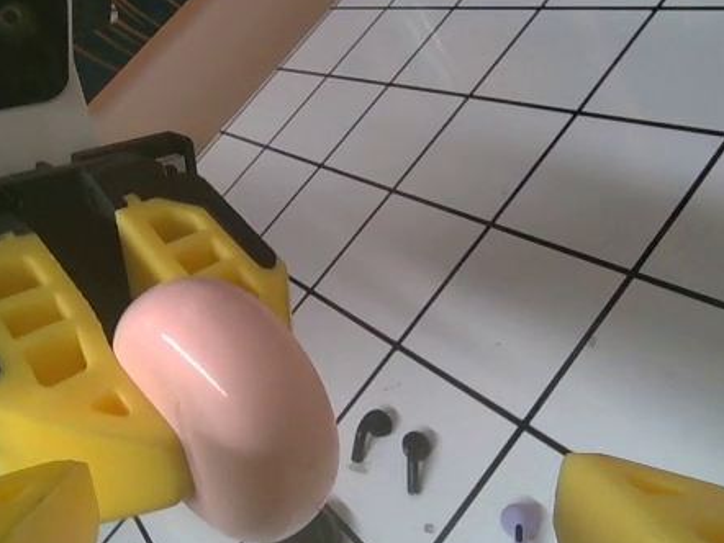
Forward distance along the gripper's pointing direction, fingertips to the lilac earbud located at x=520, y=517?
0.144 m more.
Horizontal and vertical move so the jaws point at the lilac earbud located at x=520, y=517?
Jog 0.094 m right and 0.169 m down.
